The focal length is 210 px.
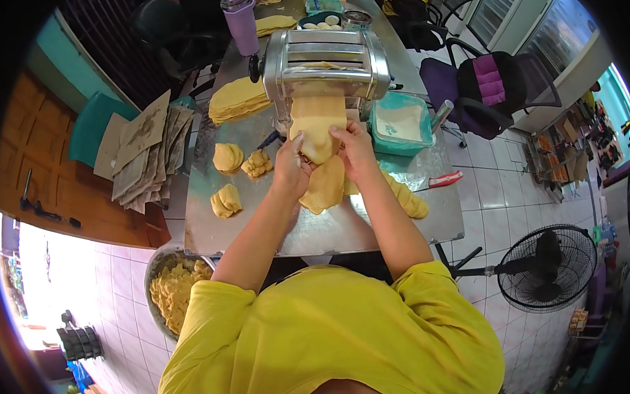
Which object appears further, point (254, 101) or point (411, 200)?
point (254, 101)

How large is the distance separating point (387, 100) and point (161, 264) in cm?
94.0

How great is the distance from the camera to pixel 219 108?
1.661ft

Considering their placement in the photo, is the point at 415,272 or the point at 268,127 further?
the point at 268,127

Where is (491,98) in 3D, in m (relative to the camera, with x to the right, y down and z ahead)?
(0.809, -0.462, 0.648)

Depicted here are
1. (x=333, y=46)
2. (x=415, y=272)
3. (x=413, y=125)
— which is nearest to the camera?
(x=415, y=272)

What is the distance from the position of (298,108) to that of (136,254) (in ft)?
4.77

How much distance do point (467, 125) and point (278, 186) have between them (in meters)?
0.96

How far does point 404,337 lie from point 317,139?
0.33 metres

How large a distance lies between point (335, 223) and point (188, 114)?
0.79m

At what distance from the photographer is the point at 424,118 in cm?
44.3

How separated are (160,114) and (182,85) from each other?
98.7 cm

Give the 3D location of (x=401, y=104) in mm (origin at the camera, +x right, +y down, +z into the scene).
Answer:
(218, -237, 476)

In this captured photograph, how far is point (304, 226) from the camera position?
1.498 ft

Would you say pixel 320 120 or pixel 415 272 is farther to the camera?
pixel 320 120

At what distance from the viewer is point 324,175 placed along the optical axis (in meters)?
0.46

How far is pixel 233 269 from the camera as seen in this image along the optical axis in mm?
312

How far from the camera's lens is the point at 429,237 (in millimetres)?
446

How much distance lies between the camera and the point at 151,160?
1.974 feet

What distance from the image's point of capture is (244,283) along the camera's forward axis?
1.030ft

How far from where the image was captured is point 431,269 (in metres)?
0.28

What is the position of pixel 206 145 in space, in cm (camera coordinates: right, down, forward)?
(-29.6, -14.0, 51.3)

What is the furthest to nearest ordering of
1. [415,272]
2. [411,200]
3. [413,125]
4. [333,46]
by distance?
1. [413,125]
2. [411,200]
3. [333,46]
4. [415,272]
